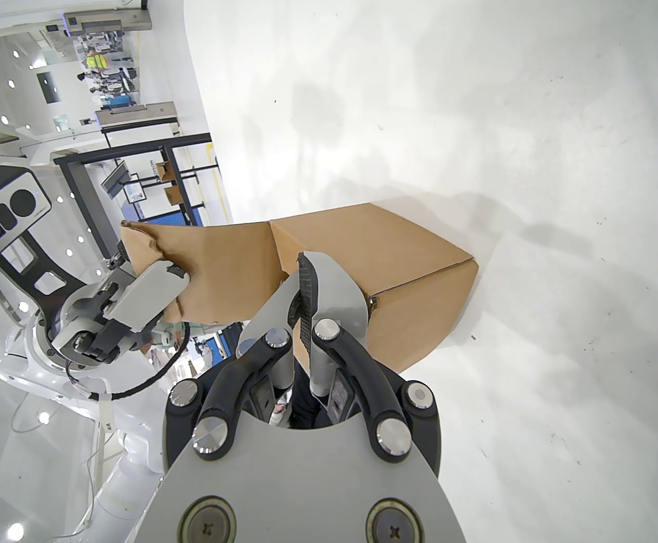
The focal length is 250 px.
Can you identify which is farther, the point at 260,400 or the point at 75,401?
the point at 75,401

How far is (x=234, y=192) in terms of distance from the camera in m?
0.435

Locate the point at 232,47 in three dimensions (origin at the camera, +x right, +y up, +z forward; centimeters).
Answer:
(-10.7, 24.7, 25.6)

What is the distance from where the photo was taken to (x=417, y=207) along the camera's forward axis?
6.01 inches

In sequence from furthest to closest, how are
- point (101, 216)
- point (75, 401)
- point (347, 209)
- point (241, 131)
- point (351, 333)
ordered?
point (101, 216) > point (241, 131) > point (75, 401) > point (347, 209) > point (351, 333)

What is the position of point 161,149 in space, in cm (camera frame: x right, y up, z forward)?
(-76.4, 54.5, 105.7)

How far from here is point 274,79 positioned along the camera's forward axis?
0.718 ft

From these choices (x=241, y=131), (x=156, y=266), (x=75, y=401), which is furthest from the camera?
(x=241, y=131)

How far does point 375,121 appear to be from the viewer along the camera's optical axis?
15.2 cm

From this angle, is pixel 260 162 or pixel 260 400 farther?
pixel 260 162

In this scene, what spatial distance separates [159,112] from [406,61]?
4150 millimetres

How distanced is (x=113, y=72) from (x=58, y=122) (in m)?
1.286

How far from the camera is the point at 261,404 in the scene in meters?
0.077

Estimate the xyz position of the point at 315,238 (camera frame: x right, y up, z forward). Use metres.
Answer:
(-0.010, 0.015, 0.129)

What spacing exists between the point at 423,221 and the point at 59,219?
613.0cm

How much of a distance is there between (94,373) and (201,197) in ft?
12.289

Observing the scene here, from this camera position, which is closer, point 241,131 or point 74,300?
point 74,300

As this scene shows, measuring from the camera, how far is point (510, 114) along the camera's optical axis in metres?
0.098

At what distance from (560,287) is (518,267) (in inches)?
0.69

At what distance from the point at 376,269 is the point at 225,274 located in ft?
0.282

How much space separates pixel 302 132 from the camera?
0.217 metres

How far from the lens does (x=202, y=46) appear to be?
31.4 cm

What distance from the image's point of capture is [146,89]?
146.46 inches
